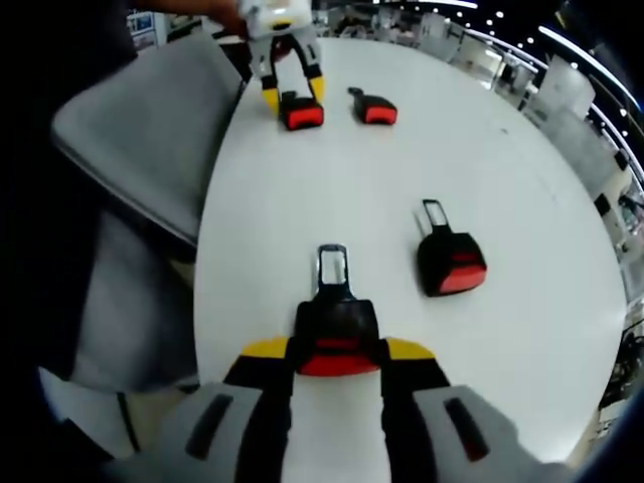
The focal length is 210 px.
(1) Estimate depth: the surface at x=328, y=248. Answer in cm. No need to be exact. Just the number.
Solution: 16
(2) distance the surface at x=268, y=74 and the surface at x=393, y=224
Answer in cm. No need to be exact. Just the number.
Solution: 26
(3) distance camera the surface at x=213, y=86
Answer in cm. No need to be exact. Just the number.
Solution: 25
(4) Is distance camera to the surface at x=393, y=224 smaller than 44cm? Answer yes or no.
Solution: yes
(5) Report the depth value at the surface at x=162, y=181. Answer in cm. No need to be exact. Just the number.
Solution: 15
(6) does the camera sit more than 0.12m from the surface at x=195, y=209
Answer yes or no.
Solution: yes
